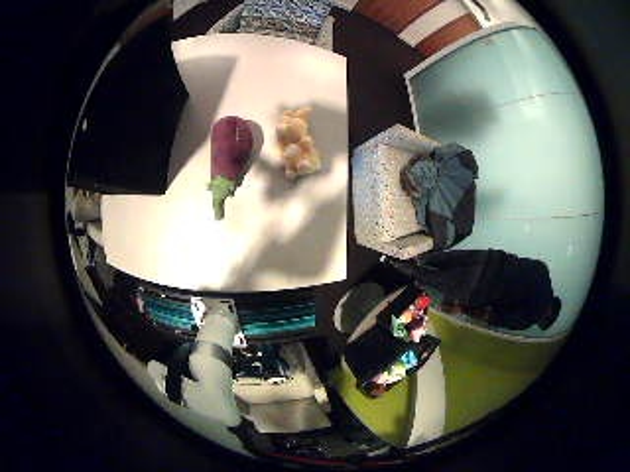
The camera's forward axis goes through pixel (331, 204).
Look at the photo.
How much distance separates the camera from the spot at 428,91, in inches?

About 61.1 in

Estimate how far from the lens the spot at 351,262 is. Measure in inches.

About 51.5 in

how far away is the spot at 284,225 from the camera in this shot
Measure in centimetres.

About 33.4 cm

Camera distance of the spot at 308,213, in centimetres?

About 36.1 cm

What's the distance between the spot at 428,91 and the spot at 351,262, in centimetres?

About 244.5 cm

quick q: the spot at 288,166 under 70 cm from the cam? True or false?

True

